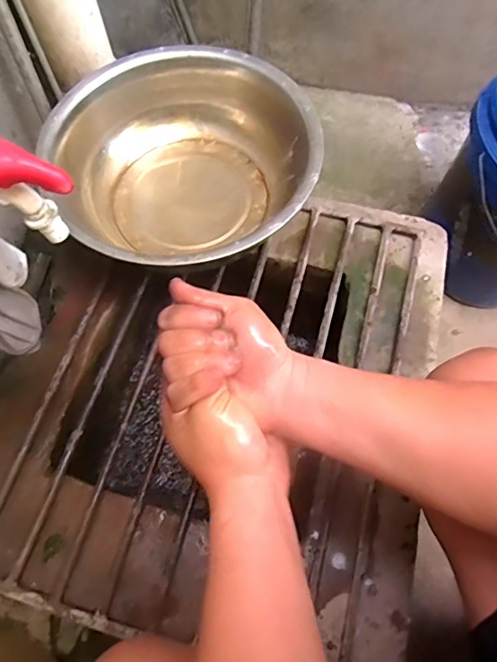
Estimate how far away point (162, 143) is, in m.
0.686
